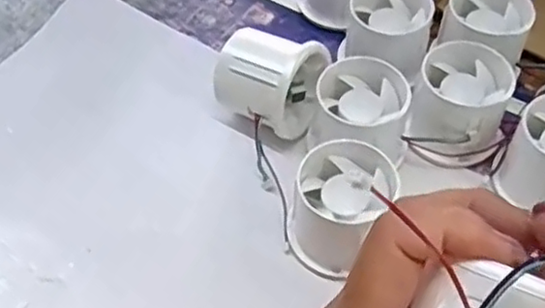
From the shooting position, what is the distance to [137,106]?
38.4 cm

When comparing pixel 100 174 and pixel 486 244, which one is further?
pixel 100 174

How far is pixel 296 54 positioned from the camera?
1.206 ft

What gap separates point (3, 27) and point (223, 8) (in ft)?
0.516

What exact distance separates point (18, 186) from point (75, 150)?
3.9cm

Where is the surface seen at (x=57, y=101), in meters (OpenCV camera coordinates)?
(-0.126, -0.031, 0.389)

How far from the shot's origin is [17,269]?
0.360 meters

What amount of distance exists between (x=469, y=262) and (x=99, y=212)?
9.09 inches

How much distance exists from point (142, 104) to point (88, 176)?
51 millimetres

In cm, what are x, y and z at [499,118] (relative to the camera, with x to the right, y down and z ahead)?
(12.8, -2.0, 37.4)

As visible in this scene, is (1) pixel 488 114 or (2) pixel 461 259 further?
(1) pixel 488 114

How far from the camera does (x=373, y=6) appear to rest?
0.421 metres

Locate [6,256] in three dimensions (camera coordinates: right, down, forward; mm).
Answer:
(-146, 56, 366)

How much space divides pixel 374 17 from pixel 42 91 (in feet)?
0.681

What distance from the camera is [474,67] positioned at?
38.6 cm

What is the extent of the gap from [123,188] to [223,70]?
0.088m

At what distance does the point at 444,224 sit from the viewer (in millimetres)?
205

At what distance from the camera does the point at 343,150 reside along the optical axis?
0.347m

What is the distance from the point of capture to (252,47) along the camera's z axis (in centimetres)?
37.9

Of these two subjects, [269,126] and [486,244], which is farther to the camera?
[269,126]

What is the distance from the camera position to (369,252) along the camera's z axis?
21.2 cm
